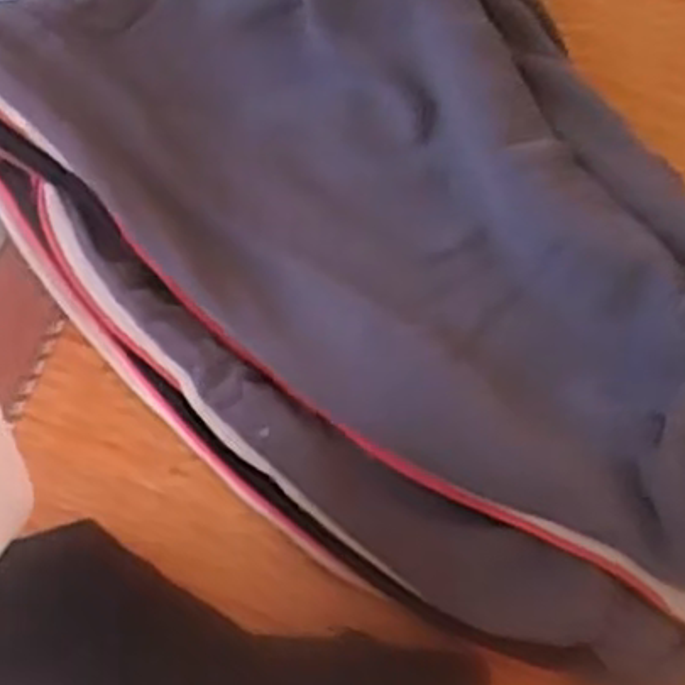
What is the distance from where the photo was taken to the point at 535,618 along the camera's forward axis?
44.0cm

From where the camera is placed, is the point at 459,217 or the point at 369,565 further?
the point at 459,217

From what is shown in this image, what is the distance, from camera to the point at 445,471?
1.510 feet

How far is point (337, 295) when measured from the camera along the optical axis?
0.50 meters

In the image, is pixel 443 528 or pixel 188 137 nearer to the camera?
pixel 443 528

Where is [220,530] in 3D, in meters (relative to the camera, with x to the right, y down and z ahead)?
(-0.052, 0.080, 0.483)

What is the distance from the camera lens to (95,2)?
532 mm

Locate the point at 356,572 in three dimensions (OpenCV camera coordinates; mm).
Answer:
(5, 93, 458)

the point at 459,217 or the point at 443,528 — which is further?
the point at 459,217

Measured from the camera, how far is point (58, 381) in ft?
1.64

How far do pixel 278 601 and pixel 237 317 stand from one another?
0.397 feet

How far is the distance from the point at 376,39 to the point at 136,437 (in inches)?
8.26

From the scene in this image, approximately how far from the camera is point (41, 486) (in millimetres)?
478

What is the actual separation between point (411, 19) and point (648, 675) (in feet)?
0.97

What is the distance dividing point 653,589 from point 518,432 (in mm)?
79

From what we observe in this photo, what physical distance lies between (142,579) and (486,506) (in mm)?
141

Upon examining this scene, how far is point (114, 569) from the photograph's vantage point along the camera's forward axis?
457 millimetres

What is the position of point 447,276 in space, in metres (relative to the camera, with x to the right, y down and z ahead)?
(0.045, -0.028, 0.516)

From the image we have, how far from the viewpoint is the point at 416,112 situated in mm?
539

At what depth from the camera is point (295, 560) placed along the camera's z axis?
483mm

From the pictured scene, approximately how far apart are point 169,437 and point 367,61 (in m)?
0.20
